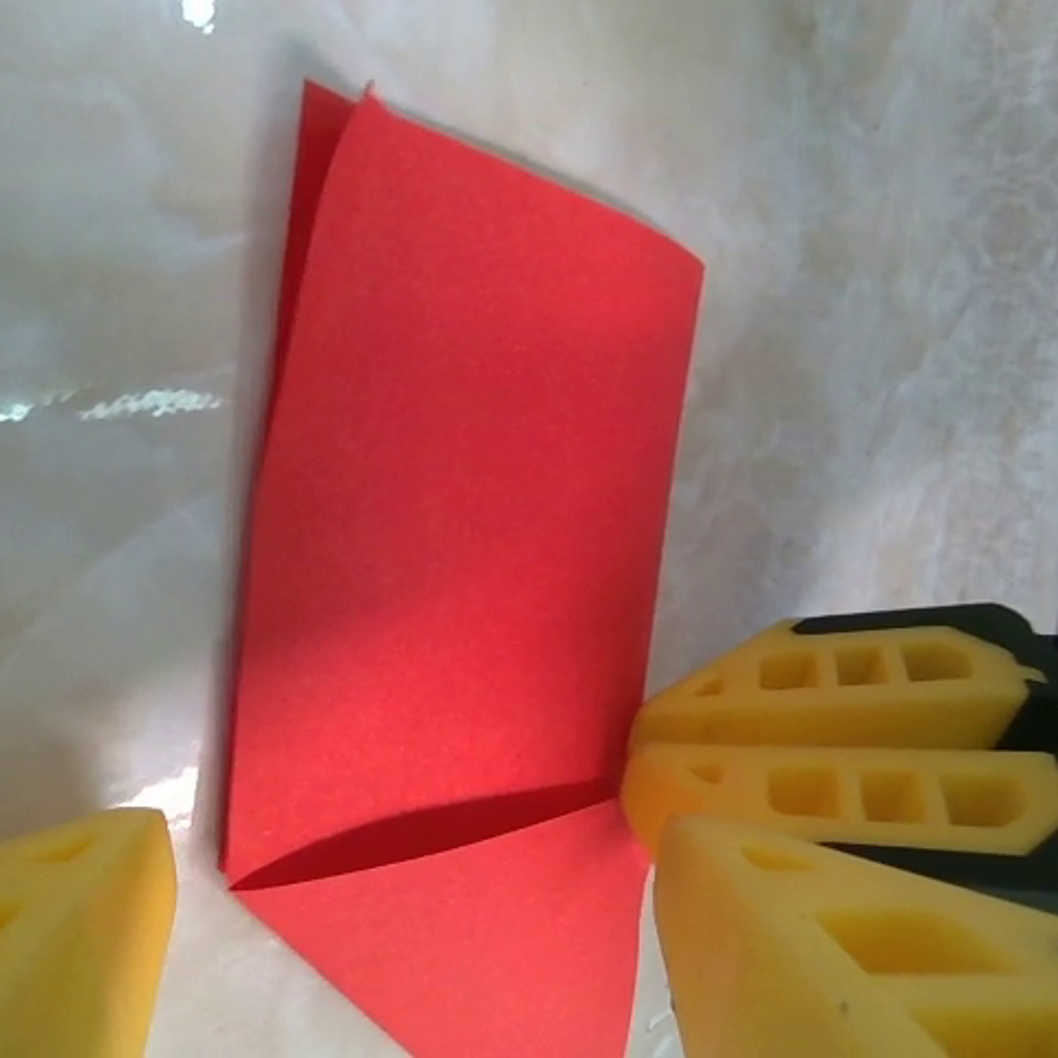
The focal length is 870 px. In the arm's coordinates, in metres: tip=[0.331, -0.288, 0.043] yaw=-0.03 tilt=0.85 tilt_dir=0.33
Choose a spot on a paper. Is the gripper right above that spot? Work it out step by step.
Paper: at (468, 508)
Where the gripper would land: (267, 775)
Offset right in the image: about 0.038 m
Offset up in the image: about 0.030 m
Image right, in the arm's axes = (cos(yaw), sin(yaw)) = (cos(-0.03), sin(-0.03)) = (1.000, -0.030)
Image up, in the arm's axes = (-sin(yaw), cos(yaw)) = (0.030, 1.000)
Move = offset right * image right + offset up * image up = 0.038 * (1.000, -0.030) + 0.030 * (0.030, 1.000) = (0.039, 0.029) m
Target = tip + move = (0.331, -0.288) + (0.039, 0.029) = (0.370, -0.259) m
Length of the move = sqrt(0.039^2 + 0.029^2) = 0.049 m
Lined up (within 0.02 m)? 0.049 >= 0.02, so no
